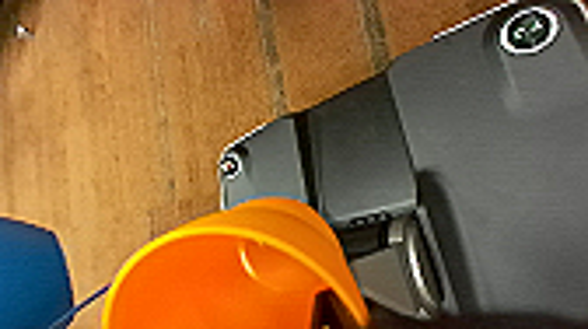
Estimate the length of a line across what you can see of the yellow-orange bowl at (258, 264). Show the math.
Physical size ≈ 8.6 cm
Opposite edges: (127, 264), (344, 264)
Size in pixels = 344 - 127 = 217 px
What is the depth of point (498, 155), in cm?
39.4
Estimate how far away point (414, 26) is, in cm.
75.2
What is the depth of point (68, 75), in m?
1.794
